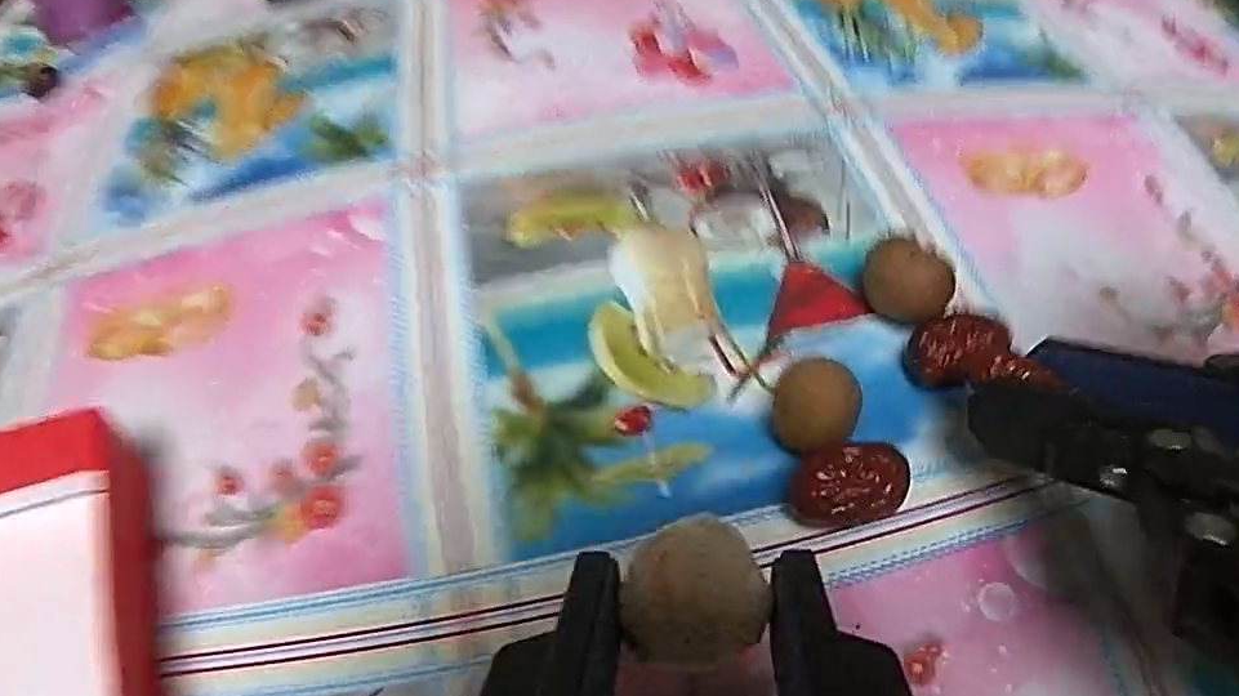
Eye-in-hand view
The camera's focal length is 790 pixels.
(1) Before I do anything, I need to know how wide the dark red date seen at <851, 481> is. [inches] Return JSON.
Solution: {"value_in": 0.7}
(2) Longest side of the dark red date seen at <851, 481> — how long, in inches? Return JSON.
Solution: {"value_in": 1.1}
